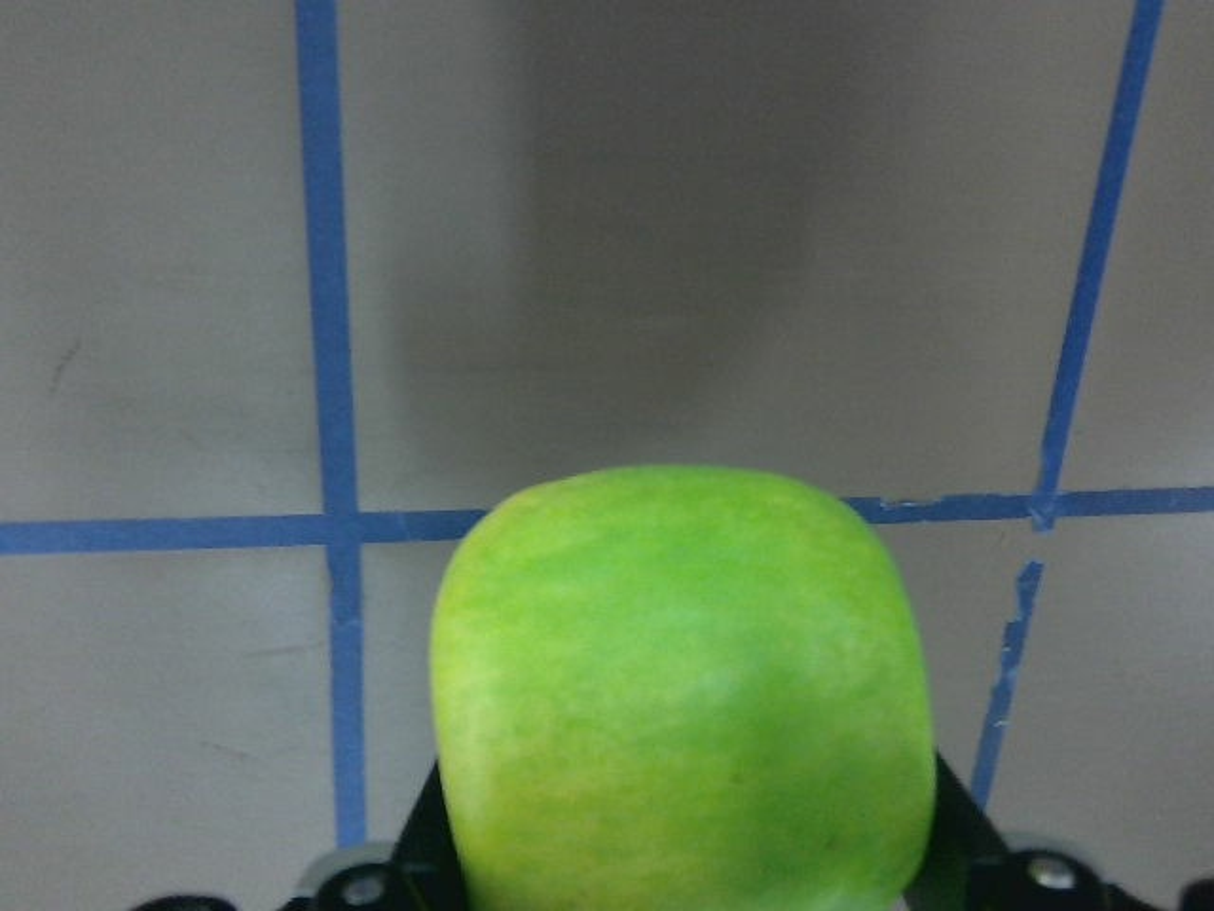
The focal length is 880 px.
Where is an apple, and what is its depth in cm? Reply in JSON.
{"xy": [680, 682], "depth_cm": 11.2}
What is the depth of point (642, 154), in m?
0.25
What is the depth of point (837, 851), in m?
0.11
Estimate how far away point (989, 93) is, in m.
0.26
